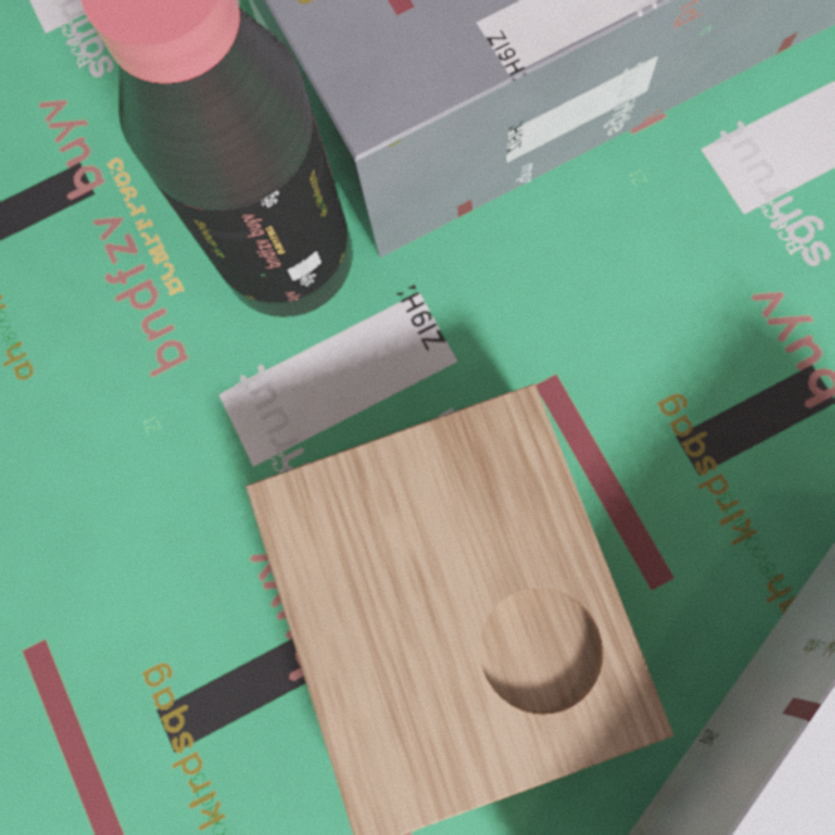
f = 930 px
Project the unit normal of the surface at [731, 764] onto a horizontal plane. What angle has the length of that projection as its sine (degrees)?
90
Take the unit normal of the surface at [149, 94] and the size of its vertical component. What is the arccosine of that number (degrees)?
70
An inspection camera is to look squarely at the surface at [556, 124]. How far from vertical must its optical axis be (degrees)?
90
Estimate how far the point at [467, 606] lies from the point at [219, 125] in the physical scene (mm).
142
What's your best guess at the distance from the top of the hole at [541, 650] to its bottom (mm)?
8
